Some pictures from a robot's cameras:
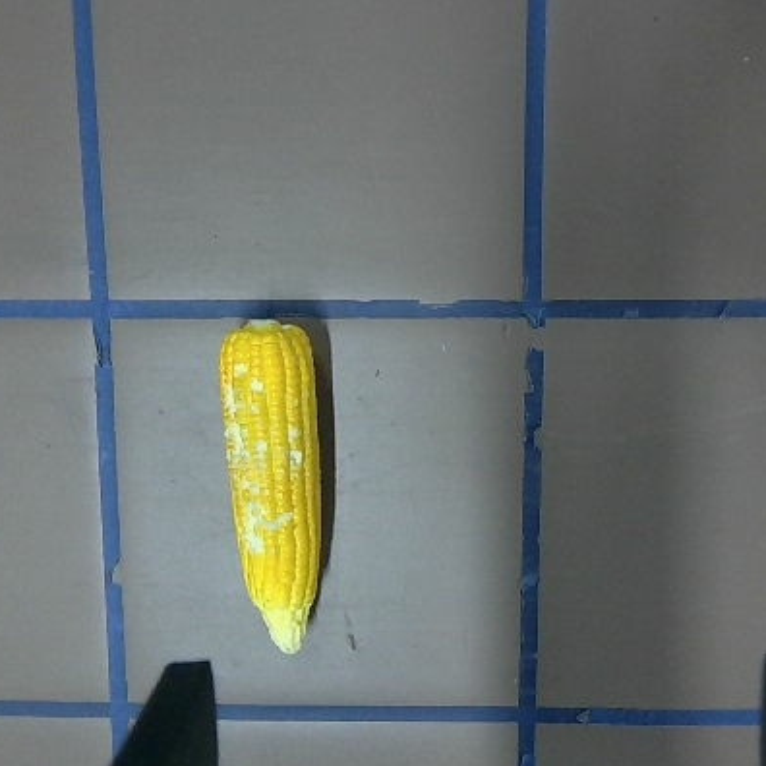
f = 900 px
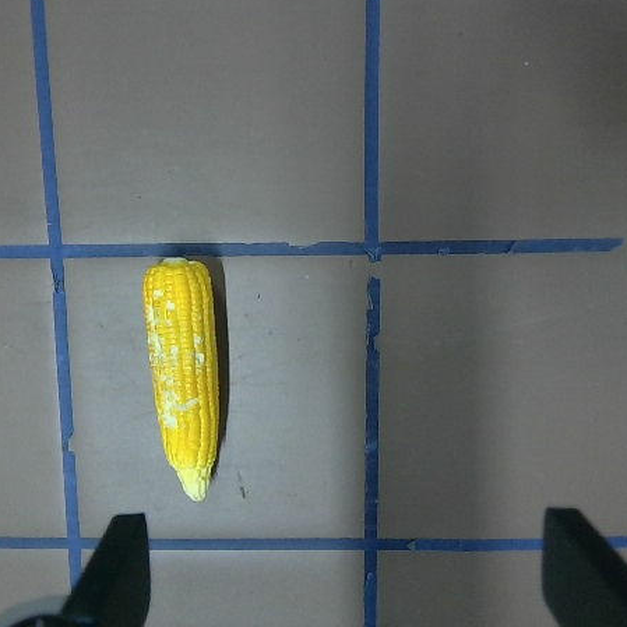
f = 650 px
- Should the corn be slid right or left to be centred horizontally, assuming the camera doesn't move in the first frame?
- right
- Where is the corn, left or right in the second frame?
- left
